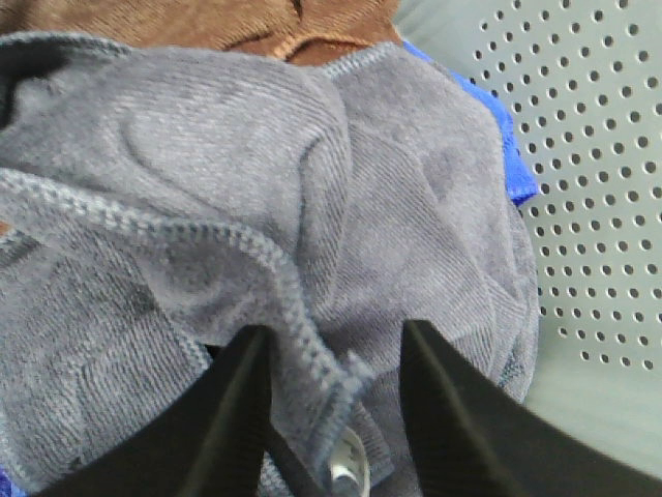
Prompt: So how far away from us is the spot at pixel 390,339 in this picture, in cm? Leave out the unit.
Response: 17.7

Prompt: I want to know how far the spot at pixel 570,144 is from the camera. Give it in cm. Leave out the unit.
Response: 22.8

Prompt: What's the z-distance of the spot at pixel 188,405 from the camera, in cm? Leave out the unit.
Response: 8.3

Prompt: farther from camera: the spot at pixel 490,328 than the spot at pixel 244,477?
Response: Yes.

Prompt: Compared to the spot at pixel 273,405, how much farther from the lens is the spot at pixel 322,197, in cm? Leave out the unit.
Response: 2.0

